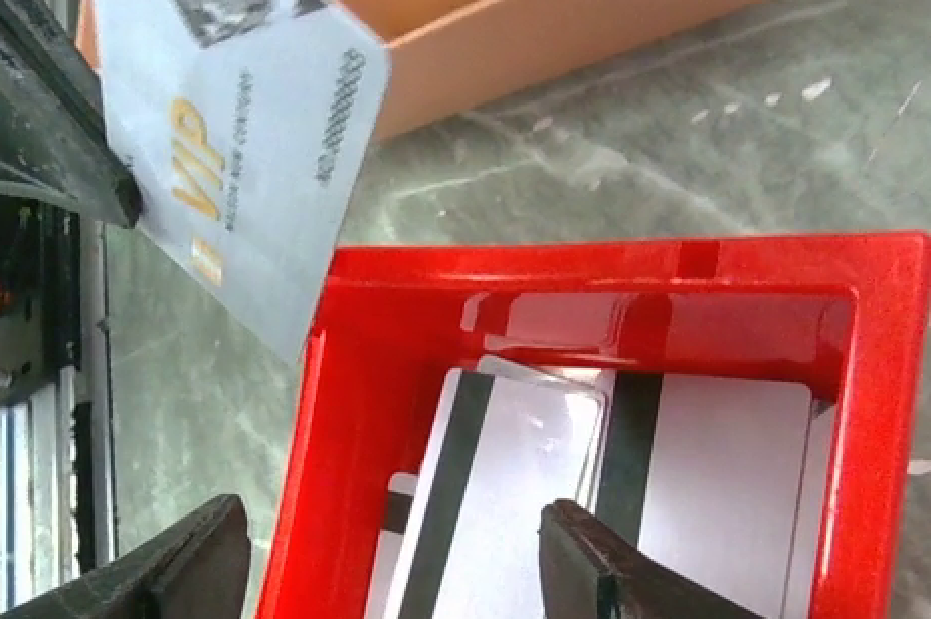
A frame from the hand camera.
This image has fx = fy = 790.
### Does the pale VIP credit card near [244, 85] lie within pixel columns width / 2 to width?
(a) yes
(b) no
b

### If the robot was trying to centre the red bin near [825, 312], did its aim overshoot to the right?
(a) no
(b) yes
a

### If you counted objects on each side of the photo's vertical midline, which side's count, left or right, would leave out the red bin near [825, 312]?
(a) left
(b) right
a

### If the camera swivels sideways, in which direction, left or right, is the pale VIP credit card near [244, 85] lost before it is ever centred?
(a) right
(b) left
a

